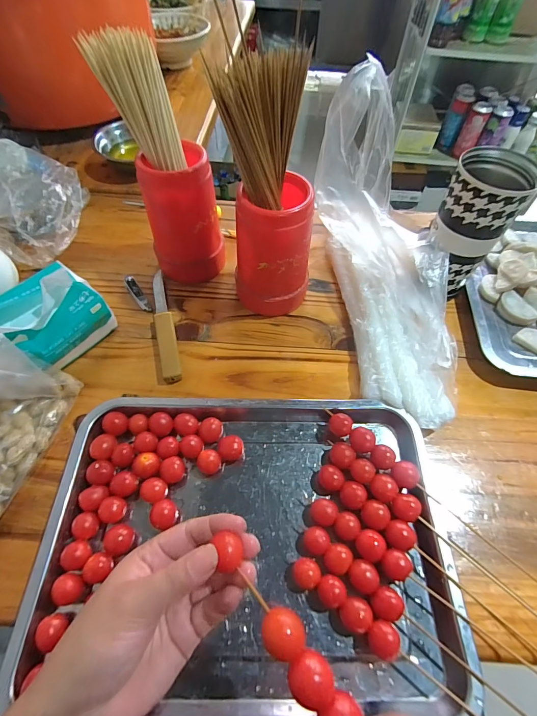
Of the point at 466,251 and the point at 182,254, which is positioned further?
the point at 182,254

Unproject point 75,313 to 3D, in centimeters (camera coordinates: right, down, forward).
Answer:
(-21.3, -4.9, 38.1)

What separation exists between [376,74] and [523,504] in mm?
461

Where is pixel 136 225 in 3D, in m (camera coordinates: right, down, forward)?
(-0.212, -0.212, 0.553)

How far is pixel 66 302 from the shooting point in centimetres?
38.9

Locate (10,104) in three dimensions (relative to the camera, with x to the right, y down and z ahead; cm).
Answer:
(-44.5, -43.8, 59.6)

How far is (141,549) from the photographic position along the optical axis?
231mm

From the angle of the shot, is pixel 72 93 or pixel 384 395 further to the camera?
pixel 72 93

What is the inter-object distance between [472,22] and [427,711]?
1553mm

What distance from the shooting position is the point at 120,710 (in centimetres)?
19.0

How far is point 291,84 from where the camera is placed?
0.30 metres

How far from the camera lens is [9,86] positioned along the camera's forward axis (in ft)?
1.91

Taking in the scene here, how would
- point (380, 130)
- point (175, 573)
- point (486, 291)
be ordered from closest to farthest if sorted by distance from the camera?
1. point (175, 573)
2. point (380, 130)
3. point (486, 291)

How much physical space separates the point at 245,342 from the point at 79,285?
0.20 m

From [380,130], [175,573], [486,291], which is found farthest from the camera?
[486,291]

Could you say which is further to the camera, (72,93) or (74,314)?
(72,93)

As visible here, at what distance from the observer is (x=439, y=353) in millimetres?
388

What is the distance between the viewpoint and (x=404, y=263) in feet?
1.33

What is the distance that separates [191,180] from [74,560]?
0.38m

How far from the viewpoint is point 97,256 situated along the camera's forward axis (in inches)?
20.14

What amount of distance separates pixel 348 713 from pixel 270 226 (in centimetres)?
36.5

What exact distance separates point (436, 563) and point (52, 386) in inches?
15.69

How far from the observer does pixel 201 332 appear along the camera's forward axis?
1.446ft
